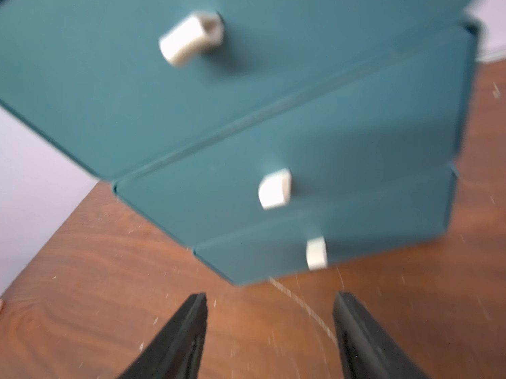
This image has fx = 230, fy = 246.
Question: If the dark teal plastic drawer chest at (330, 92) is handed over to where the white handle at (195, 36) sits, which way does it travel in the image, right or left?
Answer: left

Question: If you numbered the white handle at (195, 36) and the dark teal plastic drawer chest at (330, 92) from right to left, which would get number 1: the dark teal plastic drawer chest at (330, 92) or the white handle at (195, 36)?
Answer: the dark teal plastic drawer chest

